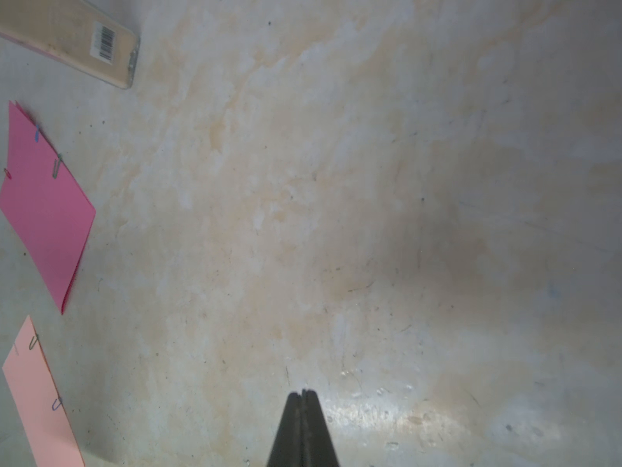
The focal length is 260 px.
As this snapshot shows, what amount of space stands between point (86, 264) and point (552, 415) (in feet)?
1.214

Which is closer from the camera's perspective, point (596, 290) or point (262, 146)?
point (596, 290)

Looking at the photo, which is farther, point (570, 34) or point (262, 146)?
point (262, 146)

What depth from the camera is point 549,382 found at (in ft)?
0.346

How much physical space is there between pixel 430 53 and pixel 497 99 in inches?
1.37

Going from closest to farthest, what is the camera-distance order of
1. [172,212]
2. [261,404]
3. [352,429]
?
[352,429], [261,404], [172,212]

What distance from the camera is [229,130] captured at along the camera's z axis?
0.175m

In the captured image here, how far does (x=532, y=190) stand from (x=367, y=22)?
0.104 meters

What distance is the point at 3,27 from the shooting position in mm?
154

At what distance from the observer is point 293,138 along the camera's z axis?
154 millimetres

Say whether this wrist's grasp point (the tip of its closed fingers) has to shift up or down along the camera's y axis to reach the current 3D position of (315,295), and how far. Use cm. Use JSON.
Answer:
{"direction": "up", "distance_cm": 2.2}

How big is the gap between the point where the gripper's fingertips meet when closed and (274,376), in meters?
0.081

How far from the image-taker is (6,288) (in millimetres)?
369

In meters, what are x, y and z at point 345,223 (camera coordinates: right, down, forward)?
(0.018, -0.004, 0.142)

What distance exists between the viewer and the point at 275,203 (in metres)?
0.161

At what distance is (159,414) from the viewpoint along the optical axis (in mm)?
219

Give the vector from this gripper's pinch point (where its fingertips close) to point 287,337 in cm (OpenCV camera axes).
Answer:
(-1.3, 0.5, 6.7)

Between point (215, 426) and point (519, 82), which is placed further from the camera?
point (215, 426)

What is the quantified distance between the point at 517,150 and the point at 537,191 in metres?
0.017

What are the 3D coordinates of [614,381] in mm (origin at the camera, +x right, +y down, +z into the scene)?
(113, 51, 97)

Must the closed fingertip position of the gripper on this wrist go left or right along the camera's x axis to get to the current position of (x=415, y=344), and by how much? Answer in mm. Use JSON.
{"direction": "right", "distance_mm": 53}

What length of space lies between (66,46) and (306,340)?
240mm

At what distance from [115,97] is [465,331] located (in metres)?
0.305

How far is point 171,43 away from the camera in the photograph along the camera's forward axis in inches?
7.72

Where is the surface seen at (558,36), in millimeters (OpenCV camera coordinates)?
(92, -68, 104)

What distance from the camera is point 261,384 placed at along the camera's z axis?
0.554ft

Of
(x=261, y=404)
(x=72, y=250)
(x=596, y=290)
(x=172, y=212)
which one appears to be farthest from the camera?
(x=72, y=250)
